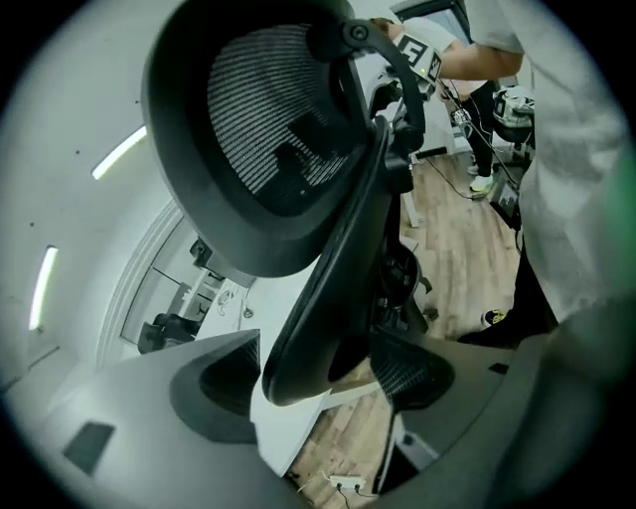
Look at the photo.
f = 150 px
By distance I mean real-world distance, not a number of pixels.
If I drew a straight line from pixel (212, 276) to pixel (429, 171), how long would it be?
4.07m
Camera-to-pixel (181, 259) range?
2.70m
Say whether pixel (444, 316) is located less than 0.33m from the camera that shot this. Write 1 for yes and 0 for no.
0
Of pixel (242, 324) and pixel (212, 276), which sits deeper in the scene?
pixel (212, 276)
Along the viewing direction, how far away is pixel (199, 282)?
2.45m
How far does the camera sit from pixel (429, 171)?
1.47m
